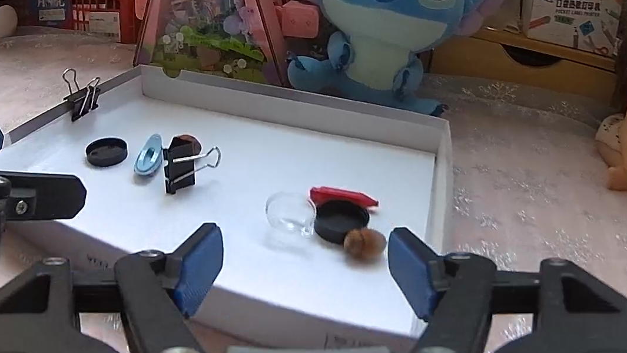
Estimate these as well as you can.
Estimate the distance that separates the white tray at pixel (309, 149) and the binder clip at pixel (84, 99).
0.197 meters

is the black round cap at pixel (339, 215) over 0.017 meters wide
yep

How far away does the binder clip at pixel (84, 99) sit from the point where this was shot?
0.340 meters

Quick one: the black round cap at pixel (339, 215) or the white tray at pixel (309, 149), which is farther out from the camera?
the white tray

